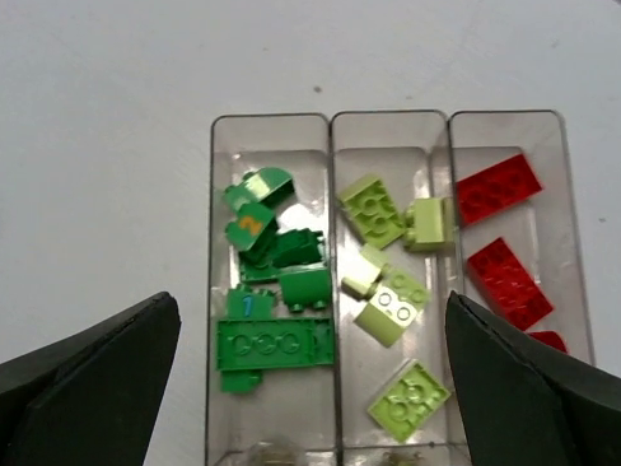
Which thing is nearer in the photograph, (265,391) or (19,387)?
(19,387)

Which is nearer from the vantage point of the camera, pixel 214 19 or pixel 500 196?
pixel 500 196

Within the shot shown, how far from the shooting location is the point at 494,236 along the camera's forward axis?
372 millimetres

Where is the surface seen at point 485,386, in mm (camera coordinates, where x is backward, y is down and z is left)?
(-110, 35, -40)

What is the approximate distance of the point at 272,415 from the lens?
13.68 inches

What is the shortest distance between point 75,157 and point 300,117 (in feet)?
0.617

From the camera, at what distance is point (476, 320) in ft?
0.393

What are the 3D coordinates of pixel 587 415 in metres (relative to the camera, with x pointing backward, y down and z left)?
(-0.067, 0.026, -0.039)

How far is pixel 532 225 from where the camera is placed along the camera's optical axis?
37.2cm

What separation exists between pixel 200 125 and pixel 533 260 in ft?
0.909

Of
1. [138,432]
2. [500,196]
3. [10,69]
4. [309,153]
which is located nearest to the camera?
[138,432]

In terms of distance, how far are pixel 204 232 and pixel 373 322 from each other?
14.3cm

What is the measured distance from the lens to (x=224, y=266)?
0.344 m

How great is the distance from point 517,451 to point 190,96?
37.4cm

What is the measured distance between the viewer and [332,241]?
323 mm

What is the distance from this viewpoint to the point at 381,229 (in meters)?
0.361

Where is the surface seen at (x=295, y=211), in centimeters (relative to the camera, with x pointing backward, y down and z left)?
(-38.1, -1.6, 1.1)

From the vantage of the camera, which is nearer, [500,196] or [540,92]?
[500,196]

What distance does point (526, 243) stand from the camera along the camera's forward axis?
1.212ft

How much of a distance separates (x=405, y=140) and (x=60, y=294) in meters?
0.281

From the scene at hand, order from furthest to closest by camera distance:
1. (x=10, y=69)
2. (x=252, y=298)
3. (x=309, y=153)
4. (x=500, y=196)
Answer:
(x=10, y=69) > (x=309, y=153) > (x=500, y=196) > (x=252, y=298)

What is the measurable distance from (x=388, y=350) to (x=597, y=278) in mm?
167

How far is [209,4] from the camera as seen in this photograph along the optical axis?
1.389 feet
